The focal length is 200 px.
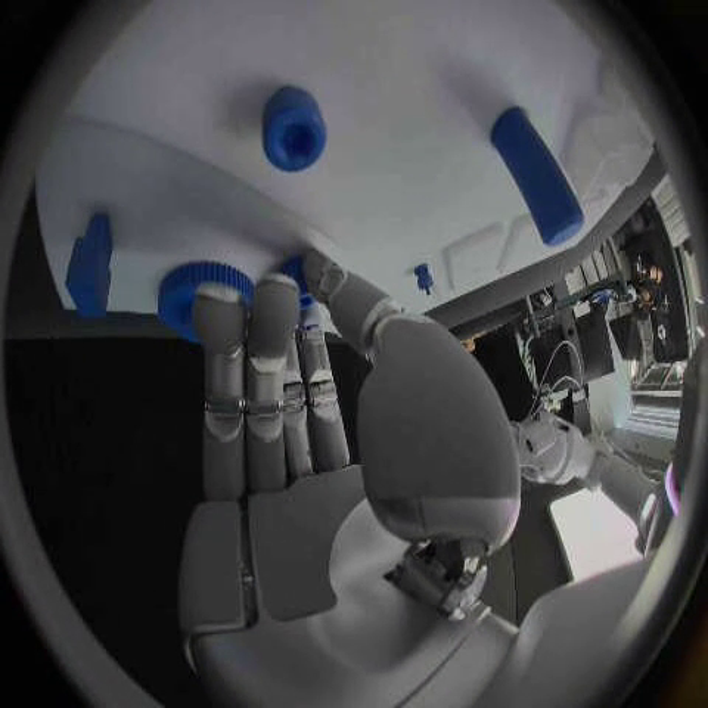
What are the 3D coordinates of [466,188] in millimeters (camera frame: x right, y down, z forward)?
(65, -73, 83)

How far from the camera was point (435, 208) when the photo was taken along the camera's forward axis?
97 millimetres

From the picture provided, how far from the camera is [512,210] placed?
0.332 ft

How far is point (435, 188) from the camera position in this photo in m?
0.082

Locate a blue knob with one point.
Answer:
[294, 129]

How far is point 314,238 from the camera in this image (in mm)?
101

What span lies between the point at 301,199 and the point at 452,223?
0.098m

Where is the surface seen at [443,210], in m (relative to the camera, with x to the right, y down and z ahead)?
(0.057, -0.069, 0.099)

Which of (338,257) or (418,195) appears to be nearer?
(418,195)

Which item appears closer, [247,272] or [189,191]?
[189,191]

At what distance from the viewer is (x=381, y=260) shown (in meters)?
0.139

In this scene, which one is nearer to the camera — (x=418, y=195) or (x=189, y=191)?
(x=189, y=191)

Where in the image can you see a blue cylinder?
(536,176)

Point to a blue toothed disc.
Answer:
[185, 282]

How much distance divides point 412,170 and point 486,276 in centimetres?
20.7

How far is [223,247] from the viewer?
0.272ft

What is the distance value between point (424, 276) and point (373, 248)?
6.0 centimetres

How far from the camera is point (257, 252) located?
0.096 meters

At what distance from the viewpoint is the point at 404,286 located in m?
0.196

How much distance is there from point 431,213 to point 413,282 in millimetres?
93
